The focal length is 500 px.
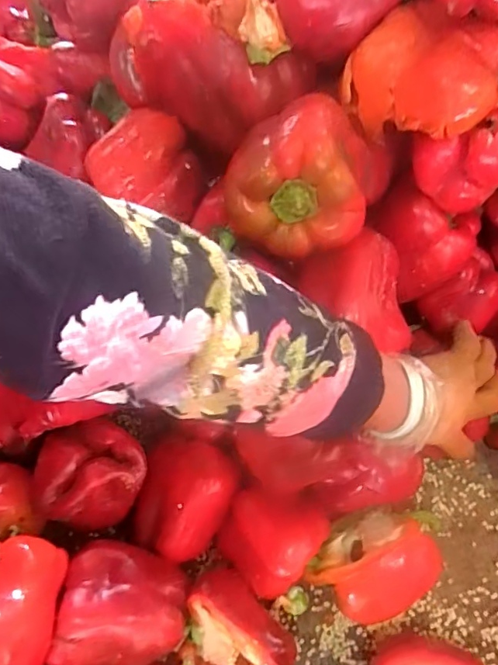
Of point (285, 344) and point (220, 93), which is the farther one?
point (220, 93)

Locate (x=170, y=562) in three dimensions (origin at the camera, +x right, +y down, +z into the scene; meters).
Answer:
(-0.070, 0.208, 0.435)

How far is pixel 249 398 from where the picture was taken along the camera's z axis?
0.28 m

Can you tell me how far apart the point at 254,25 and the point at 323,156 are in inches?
4.69

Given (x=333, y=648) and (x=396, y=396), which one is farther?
(x=333, y=648)

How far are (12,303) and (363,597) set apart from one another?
365mm

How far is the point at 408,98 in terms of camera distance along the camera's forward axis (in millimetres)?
395

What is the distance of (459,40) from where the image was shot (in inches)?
14.81

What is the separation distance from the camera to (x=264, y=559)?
0.42m

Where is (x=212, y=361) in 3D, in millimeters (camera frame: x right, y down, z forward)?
(-18, 16, 254)

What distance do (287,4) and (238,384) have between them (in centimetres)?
30.6

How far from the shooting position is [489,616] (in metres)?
0.44

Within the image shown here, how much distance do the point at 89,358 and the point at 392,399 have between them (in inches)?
9.41

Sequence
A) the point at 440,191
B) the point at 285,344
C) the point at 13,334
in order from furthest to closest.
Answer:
the point at 440,191 > the point at 285,344 > the point at 13,334

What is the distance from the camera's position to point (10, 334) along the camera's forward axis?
191 mm

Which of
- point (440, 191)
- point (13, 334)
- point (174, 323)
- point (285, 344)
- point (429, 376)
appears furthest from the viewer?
point (440, 191)

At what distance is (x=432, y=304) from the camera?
500 millimetres

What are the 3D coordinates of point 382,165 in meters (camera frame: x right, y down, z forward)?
(0.118, -0.142, 0.445)

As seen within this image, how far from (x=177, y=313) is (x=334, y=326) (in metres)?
0.12

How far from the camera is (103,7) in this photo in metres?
0.48

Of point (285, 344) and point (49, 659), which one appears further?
point (49, 659)

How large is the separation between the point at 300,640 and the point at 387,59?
49.9 centimetres

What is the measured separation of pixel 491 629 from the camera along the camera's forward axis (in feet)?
1.44
